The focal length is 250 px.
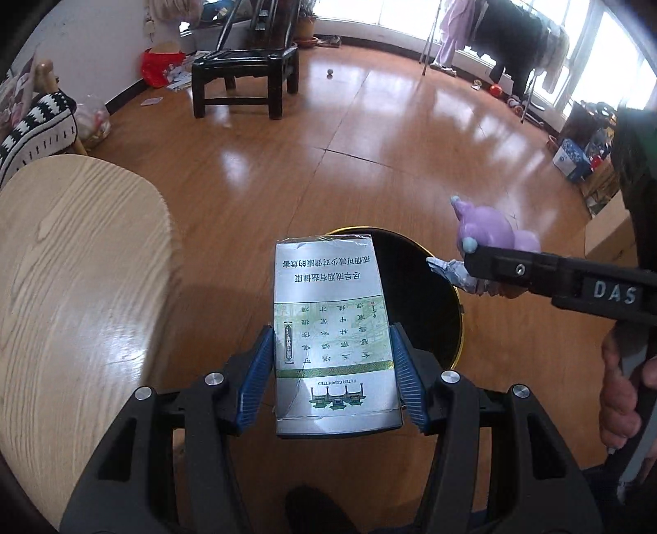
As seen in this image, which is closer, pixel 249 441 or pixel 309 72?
pixel 249 441

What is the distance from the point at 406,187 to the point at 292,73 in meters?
0.83

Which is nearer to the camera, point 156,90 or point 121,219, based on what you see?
point 121,219

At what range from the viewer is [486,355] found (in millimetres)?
534

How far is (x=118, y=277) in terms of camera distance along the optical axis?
8.5cm

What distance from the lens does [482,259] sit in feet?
0.40

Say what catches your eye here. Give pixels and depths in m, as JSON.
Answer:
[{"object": "black trash bin", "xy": [447, 328], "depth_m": 0.329}, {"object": "wooden floor", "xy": [369, 164], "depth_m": 0.822}, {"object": "silver-and-green cigarette pack", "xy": [330, 328], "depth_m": 0.114}]

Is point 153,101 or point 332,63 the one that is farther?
point 332,63

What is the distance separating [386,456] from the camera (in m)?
0.41

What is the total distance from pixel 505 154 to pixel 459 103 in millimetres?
627

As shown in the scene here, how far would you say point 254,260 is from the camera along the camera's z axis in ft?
1.94

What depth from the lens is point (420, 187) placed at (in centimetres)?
80.2

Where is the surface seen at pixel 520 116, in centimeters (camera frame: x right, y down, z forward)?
(204.7, -160.6, 173.9)

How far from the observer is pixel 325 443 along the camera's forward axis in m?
0.41

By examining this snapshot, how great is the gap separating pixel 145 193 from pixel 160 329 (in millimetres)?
80

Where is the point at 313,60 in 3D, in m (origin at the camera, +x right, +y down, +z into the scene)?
(-0.125, -1.591, 1.466)

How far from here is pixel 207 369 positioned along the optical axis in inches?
17.89

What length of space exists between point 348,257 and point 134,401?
0.12 metres
